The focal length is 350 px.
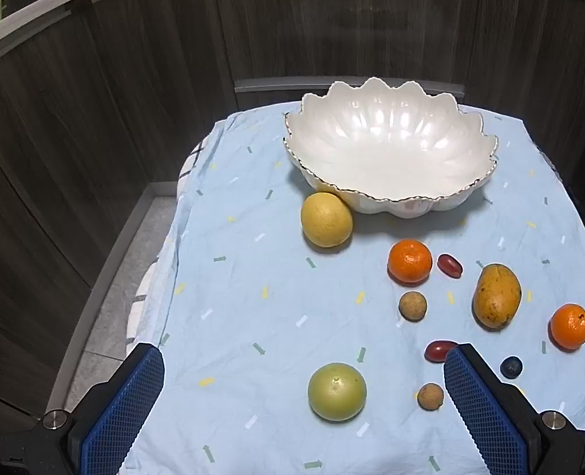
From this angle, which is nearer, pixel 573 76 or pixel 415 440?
pixel 415 440

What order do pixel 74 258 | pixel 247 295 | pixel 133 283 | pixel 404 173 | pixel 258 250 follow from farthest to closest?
pixel 133 283
pixel 74 258
pixel 404 173
pixel 258 250
pixel 247 295

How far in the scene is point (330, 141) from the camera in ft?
1.656

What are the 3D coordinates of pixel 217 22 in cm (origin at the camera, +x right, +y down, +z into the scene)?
(-18.0, -50.8, 70.9)

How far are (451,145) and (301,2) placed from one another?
1.573ft

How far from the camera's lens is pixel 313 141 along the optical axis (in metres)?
0.489

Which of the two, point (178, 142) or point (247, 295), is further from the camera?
point (178, 142)

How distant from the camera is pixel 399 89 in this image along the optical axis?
51.0 cm

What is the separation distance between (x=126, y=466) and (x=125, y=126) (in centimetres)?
98.4

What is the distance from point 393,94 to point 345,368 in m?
0.432

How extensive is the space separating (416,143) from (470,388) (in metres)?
0.473

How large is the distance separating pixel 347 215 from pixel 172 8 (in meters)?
0.708

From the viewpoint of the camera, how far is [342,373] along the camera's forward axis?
0.257 meters

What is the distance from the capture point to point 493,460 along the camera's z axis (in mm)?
65

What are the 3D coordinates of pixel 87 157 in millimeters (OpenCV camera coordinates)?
(-559, -221, 826)

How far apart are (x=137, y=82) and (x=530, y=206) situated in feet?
3.156

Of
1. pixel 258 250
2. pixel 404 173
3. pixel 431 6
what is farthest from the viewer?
pixel 431 6

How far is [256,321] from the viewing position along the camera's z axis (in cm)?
33.7

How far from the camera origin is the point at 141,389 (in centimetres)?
8.8

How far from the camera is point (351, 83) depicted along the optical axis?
79.7 cm

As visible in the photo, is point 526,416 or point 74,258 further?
point 74,258

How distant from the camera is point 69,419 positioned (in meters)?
0.064

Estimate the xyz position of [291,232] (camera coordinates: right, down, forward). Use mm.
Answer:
(-2, -6, 411)
